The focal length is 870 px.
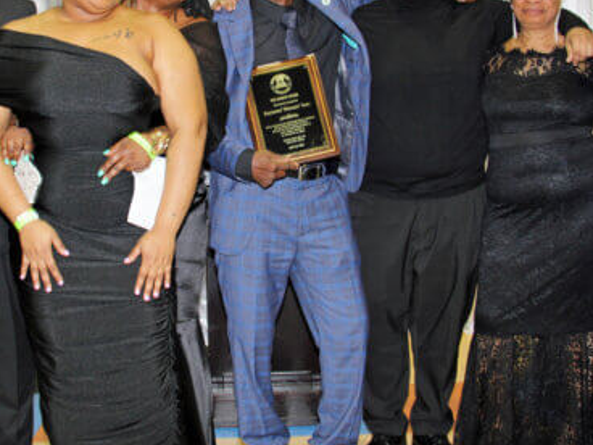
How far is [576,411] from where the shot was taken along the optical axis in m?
3.43

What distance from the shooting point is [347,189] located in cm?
339

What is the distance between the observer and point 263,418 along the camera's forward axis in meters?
3.26

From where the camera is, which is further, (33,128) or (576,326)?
(576,326)

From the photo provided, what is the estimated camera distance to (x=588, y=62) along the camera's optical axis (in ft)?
10.8

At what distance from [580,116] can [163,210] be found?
1.67m

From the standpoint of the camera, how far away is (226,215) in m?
3.19

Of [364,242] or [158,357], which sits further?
[364,242]

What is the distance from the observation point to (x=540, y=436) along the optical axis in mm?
3454

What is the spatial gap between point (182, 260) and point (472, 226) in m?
1.13

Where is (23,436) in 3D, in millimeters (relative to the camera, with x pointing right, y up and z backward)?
(-978, -765, -3101)

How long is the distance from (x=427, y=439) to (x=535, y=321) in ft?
2.07

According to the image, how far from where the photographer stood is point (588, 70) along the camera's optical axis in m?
3.30

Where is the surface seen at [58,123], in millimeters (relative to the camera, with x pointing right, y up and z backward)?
(-670, 278, -2400)

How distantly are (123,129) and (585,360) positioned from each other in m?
2.00

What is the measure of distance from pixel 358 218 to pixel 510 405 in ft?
2.98

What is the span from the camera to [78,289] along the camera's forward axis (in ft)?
8.14

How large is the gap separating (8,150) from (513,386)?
208cm

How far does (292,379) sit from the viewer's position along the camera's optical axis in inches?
163

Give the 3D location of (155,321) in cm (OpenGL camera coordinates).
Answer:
(-41, -29, -256)
